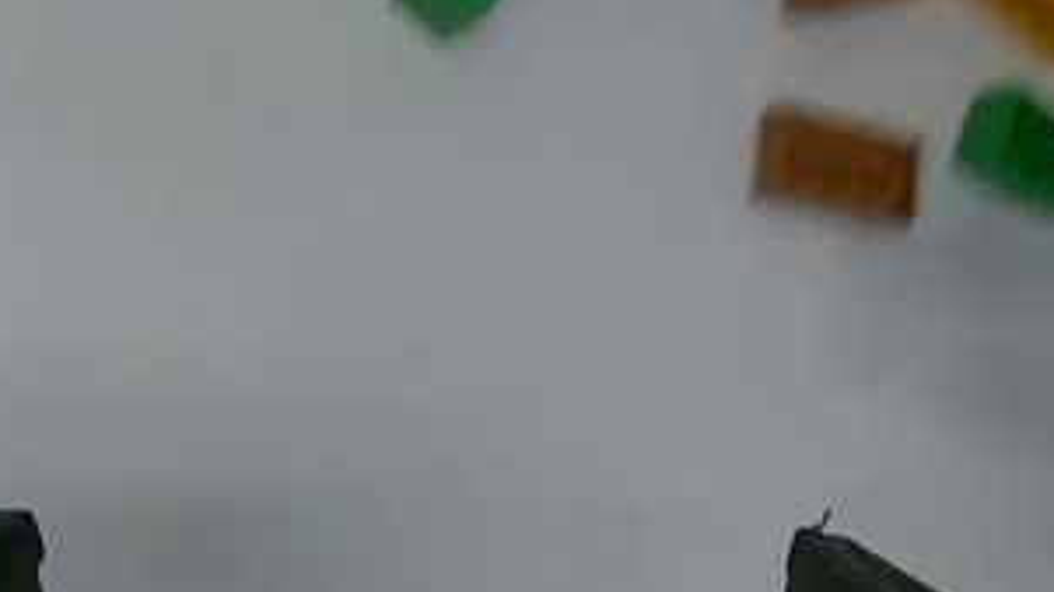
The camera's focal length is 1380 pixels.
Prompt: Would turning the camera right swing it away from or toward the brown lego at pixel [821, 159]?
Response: toward

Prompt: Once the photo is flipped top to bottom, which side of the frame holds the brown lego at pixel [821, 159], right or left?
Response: right

